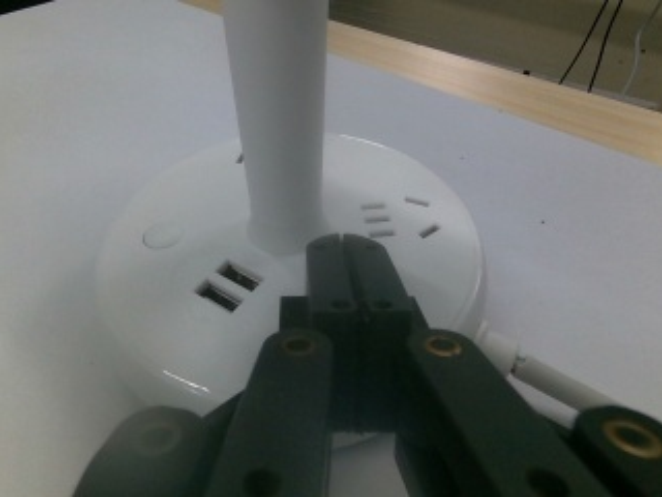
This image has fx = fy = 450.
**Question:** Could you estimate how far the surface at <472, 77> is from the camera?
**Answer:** 318 mm

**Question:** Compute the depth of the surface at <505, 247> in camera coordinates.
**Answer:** 173 mm

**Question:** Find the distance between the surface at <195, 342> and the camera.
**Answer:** 106 mm

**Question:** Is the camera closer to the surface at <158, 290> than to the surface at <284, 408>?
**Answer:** No

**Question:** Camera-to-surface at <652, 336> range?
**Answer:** 147 mm

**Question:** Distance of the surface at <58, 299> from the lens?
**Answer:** 151 mm

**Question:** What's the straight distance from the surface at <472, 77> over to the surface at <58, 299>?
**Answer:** 290 mm

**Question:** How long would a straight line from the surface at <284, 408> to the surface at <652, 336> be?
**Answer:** 140 mm

